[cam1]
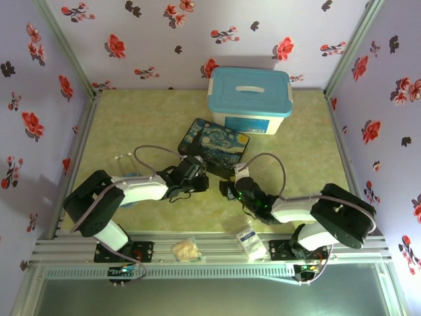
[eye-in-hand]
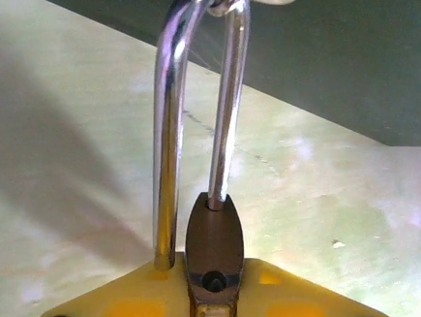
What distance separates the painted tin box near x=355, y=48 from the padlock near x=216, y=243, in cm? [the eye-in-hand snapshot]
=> 5.6
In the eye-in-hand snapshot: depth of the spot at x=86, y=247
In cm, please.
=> 10.3
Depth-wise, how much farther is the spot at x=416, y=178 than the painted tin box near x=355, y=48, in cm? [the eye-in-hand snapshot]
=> 7.4
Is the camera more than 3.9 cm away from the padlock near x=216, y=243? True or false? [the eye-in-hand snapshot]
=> True.
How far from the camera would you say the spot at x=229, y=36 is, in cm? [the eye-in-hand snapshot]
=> 6.7
